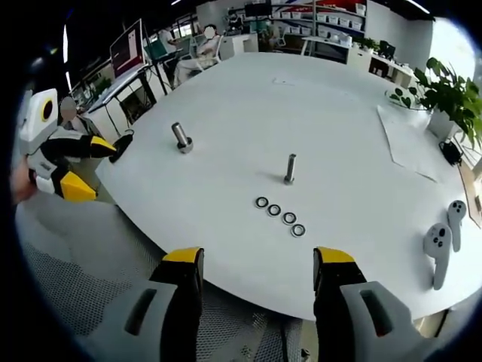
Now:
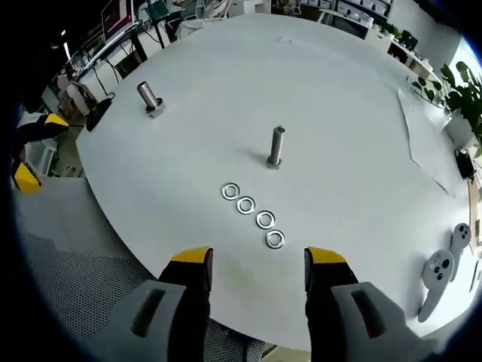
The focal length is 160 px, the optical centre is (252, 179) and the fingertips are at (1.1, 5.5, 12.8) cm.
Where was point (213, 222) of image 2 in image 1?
[251, 225]
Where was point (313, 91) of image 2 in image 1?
[309, 122]
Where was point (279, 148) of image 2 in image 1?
[293, 169]
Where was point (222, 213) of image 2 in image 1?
[257, 218]
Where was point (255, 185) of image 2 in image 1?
[279, 197]
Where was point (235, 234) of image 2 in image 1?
[269, 231]
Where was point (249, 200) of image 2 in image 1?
[276, 207]
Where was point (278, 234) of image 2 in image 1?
[299, 227]
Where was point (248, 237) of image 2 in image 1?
[278, 231]
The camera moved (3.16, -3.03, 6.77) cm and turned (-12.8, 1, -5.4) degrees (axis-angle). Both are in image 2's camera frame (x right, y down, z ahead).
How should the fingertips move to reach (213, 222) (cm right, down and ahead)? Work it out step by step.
Match in image 1: (251, 225)
Lens distortion: small
With the camera's turn undone = (251, 225) rotated by (12.8, -1, 5.4) degrees = (246, 188)
Shift in y = 188 - 222 = -34 px
Pixels from centre = 188 - 179 = 9 px
Depth = (focal length × move down - pixels from centre × move ahead) / shift = (160 × (-3.03) - 9 × 6.77) / (-34) = (-484.8 - 60.93) / (-34) = -545.73 / (-34) = 16.1 cm
Right of the camera ≈ -4.1 cm
Down from the camera ≈ 4.5 cm
Offset = (right, down, depth) - fingertips = (-4.1, 4.5, 16.1) - (1.1, 5.5, 12.8) = (-5.2, -1.0, 3.3) cm
Would the fingertips close on that exact spot? no
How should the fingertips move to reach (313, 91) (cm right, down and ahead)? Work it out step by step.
Match in image 1: (309, 122)
Lens distortion: too large to triangulate
Depth ≈ 22.7 cm
Right of the camera ≈ 10.4 cm
Down from the camera ≈ -14.9 cm
Offset = (right, down, depth) - fingertips = (10.4, -14.9, 22.7) - (1.1, 5.5, 12.8) = (9.3, -20.4, 9.9) cm
Would the fingertips close on that exact spot? no
